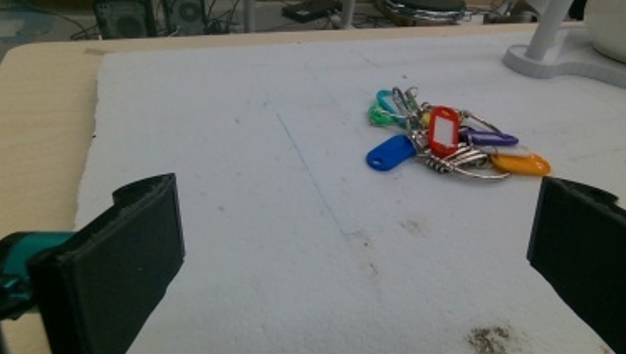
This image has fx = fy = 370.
In this image, the depth of the spot at 20,163 is roughly 25.1 centimeters.
Weighing the spot at 146,338 against the spot at 388,91 for camera distance, the nearer is the spot at 146,338.
Measured from the camera, the farther of the spot at 255,217 and the dark stain located at 490,343 is the spot at 255,217.
Comparing how far the spot at 302,254 and the spot at 195,113 are from the camera, the farther is the spot at 195,113.
The distance between the lens and the spot at 423,69 is 38.1 centimeters.
